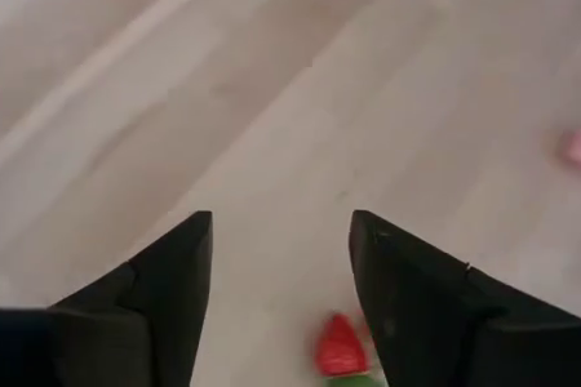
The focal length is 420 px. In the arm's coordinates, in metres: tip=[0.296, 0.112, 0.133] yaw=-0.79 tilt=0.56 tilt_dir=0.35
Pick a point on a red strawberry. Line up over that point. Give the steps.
Red strawberry: pixel (340, 346)
Going straight down, the gripper lands at: (192, 228)
Offset right in the picture ≈ 0.080 m
Offset up in the picture ≈ -0.067 m
Picture right, in the arm's axes = (cos(yaw), sin(yaw)) = (cos(-0.79), sin(-0.79)) = (0.704, -0.710)
Picture up, in the arm's axes = (-sin(yaw), cos(yaw)) = (0.710, 0.704)
Move = offset right · picture right + offset up · picture up = 0.080 · (0.704, -0.710) + (-0.067) · (0.710, 0.704) = (0.009, -0.104) m
Goal = tip + move = (0.296, 0.112) + (0.009, -0.104) = (0.305, 0.008) m
Distance to move = √(0.009² + (-0.104)²) = 0.104 m
Lined up already (within 0.02 m)? 0.104 ≥ 0.02, so no
